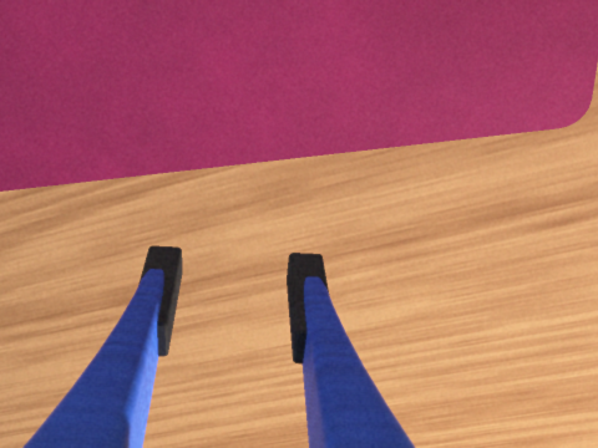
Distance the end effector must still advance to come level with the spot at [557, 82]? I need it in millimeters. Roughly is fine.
164 millimeters
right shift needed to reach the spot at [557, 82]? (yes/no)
yes
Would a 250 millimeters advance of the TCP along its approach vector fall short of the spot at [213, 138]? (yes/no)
no
